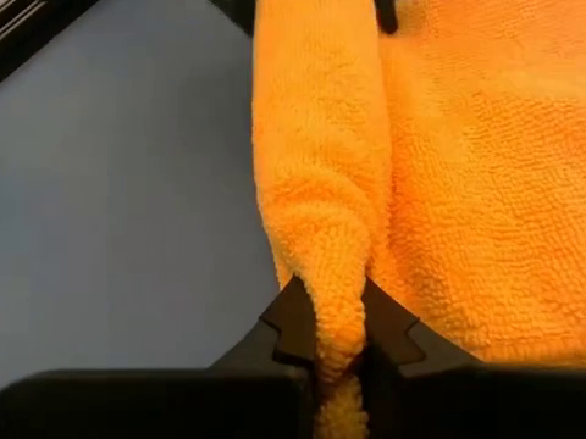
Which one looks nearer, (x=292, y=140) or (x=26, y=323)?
(x=292, y=140)

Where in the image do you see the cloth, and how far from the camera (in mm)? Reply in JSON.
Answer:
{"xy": [319, 244], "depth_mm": 94}

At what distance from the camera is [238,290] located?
0.429 ft

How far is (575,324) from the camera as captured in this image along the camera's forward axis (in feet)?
0.321

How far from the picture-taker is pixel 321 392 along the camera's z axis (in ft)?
0.258

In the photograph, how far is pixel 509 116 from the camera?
0.129 m

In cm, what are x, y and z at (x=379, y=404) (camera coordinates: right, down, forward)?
(1.6, 3.5, 7.5)

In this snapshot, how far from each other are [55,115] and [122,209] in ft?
0.345

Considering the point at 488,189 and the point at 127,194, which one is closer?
the point at 488,189

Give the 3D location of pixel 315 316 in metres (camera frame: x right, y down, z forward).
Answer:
(0.004, 0.019, 0.080)

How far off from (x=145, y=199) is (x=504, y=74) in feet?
0.472

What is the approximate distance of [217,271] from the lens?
0.449ft

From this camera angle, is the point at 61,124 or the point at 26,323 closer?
the point at 26,323

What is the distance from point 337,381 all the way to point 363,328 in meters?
0.012

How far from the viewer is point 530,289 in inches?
4.11

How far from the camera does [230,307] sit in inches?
5.06

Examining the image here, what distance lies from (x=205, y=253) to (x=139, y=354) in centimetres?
4.0

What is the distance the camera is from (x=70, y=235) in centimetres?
17.1
